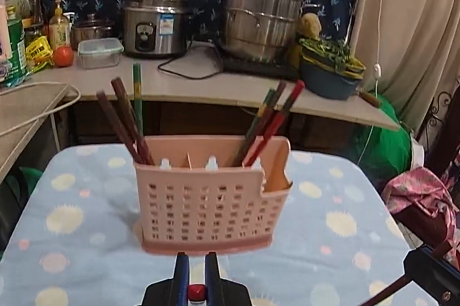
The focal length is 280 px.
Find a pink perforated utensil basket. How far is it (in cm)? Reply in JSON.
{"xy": [194, 209], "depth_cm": 32.1}
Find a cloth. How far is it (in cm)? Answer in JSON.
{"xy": [73, 266], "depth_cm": 34.0}
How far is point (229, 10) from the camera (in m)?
0.78
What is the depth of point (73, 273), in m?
0.33
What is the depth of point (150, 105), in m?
0.81
